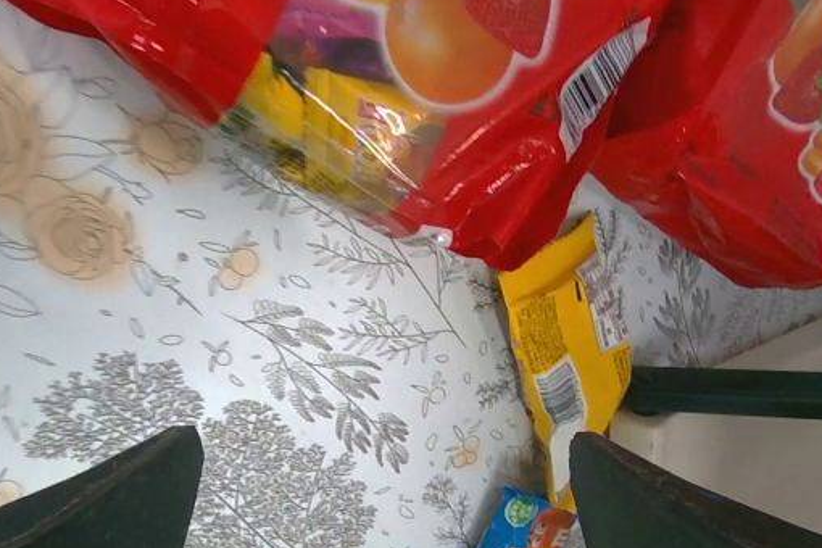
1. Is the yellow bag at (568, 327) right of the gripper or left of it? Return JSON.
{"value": "right"}
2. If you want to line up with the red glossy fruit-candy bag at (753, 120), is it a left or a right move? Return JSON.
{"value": "right"}
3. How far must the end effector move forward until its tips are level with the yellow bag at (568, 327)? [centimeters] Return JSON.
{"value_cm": 10.4}
